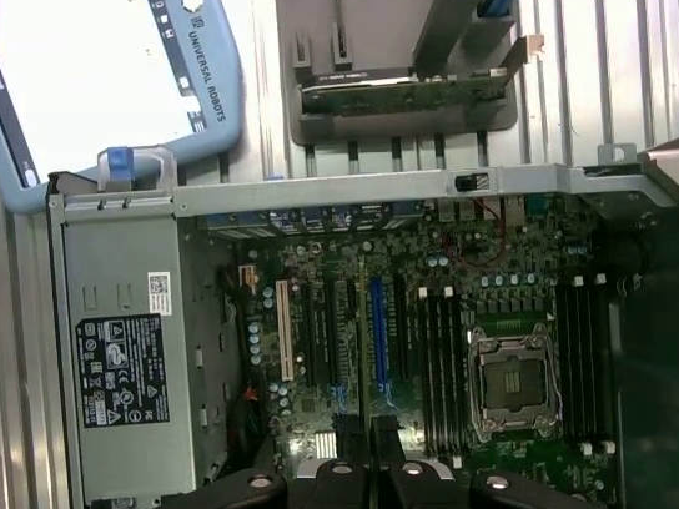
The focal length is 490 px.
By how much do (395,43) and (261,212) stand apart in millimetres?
251

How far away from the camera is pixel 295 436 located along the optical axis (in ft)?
1.401

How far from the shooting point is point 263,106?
457mm

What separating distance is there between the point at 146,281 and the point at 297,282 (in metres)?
0.158

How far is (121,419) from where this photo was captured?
28.3cm

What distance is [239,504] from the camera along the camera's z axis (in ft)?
0.294

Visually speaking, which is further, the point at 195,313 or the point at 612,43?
the point at 612,43

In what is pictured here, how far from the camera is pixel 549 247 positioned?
43.4 cm

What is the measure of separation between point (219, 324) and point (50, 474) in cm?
24.2

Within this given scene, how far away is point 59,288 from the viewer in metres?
0.283

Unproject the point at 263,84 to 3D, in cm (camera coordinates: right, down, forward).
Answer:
(-6.9, -15.6, 45.8)

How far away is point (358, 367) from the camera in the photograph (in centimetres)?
42.8

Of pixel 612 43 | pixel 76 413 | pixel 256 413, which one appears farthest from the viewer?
pixel 612 43

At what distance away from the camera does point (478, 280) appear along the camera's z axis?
0.431 m

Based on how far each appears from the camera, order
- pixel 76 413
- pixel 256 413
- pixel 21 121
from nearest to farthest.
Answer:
pixel 76 413, pixel 256 413, pixel 21 121

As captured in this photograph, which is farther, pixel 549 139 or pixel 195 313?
pixel 549 139

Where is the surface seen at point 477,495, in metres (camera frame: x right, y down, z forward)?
(0.028, 0.049, 0.096)

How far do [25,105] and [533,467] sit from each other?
0.545 meters

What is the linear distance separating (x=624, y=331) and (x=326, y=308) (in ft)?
0.845

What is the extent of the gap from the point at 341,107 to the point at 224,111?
0.101 m

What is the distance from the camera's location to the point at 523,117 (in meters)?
0.460

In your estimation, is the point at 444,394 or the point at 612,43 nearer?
the point at 444,394

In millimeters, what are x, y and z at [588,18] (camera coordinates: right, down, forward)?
(234, -222, 464)
